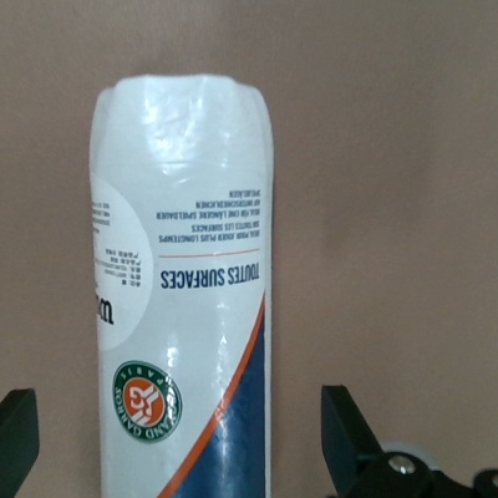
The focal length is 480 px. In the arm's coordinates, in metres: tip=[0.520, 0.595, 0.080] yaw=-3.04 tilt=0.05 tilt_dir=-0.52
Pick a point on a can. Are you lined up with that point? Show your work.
Can: pixel (183, 330)
Where the gripper would land: (180, 390)
Offset right in the picture ≈ 0.001 m
Offset up in the picture ≈ 0.021 m
Picture right, in the arm's axes = (cos(yaw), sin(yaw)) = (cos(-3.04), sin(-3.04)) = (-0.995, -0.101)
Picture up, in the arm's axes = (-sin(yaw), cos(yaw)) = (0.101, -0.995)
Move = offset right × picture right + offset up × picture up = 0.001 × (-0.995, -0.101) + 0.021 × (0.101, -0.995) = (0.001, -0.021) m
New position = tip + move = (0.520, 0.595) + (0.001, -0.021) = (0.521, 0.574) m
Distance to move = √(0.001² + (-0.021)²) = 0.021 m
Lined up (within 0.02 m)? 0.021 ≥ 0.02, so no
